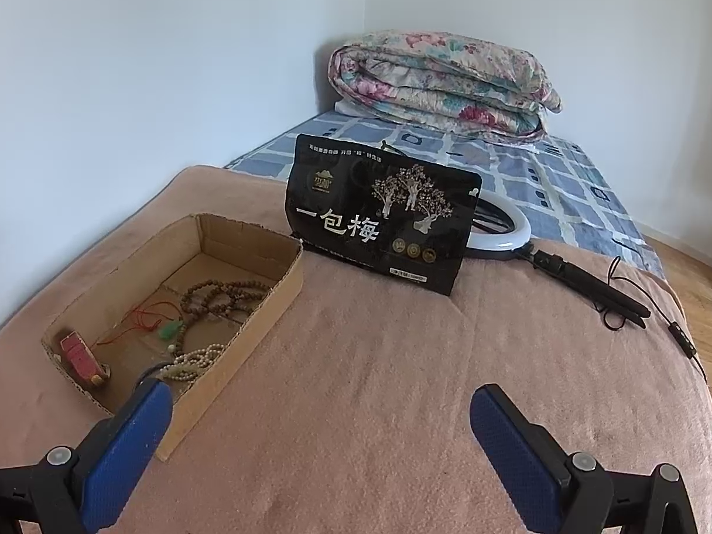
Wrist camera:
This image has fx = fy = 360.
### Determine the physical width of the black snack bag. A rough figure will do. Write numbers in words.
six inches

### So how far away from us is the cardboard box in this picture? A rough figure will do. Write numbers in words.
eighteen inches

